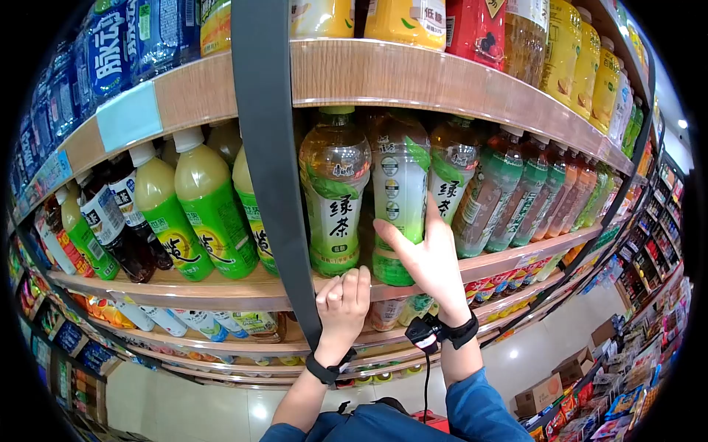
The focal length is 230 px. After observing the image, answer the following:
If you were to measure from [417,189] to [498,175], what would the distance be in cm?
10.5

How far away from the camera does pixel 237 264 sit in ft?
0.866

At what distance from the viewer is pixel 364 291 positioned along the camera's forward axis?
0.840 ft

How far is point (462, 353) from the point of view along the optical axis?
0.250 metres

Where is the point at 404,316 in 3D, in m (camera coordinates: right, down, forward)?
(0.111, 0.198, 0.457)

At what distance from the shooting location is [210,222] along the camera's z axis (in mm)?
203

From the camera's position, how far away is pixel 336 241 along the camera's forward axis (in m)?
0.243

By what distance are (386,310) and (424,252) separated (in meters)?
0.221

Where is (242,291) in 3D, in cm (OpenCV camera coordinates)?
(-13.6, 8.1, 24.9)

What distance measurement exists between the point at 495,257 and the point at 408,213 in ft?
0.673

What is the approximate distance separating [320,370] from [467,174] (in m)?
0.323

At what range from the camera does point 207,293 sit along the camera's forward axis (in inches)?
9.44

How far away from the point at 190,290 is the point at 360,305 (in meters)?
0.229

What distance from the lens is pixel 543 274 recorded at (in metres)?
0.525

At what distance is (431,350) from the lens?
271mm

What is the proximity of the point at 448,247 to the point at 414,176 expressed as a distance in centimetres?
8.5

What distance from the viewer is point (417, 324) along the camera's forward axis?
25.5 centimetres

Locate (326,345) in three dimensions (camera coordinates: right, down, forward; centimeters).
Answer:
(-3.7, 16.9, 28.7)
